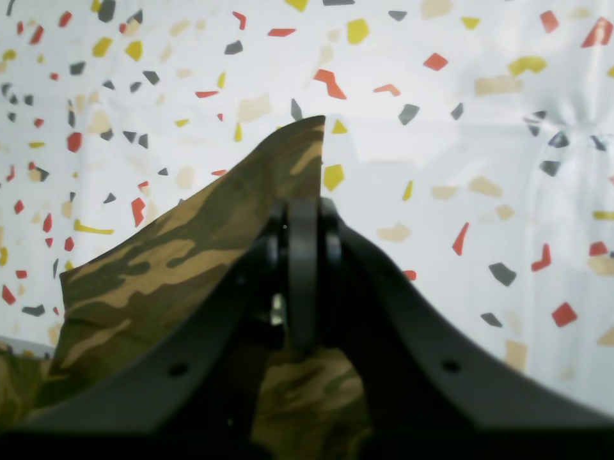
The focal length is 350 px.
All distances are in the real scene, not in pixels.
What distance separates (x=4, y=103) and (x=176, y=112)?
13.1cm

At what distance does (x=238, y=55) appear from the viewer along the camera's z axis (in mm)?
195

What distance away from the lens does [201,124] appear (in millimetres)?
198

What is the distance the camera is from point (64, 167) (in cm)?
21.9

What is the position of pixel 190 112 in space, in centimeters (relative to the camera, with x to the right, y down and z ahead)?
(-6.6, -6.7, 20.0)

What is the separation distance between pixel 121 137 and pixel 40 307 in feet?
0.385

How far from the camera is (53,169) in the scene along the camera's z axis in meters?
0.222

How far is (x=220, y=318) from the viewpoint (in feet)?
0.229

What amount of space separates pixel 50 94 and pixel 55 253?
102 millimetres

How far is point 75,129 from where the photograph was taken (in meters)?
0.219

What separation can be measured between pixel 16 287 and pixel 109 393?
0.231m

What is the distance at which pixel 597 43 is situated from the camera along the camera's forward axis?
0.145m

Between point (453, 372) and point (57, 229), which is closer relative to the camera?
point (453, 372)

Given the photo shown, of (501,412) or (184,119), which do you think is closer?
(501,412)

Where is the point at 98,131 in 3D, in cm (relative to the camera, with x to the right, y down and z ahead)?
(-12.7, -6.0, 21.4)

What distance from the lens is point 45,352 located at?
0.217 meters

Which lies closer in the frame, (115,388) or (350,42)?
(115,388)

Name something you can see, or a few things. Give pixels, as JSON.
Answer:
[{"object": "T-shirt", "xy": [176, 262]}]
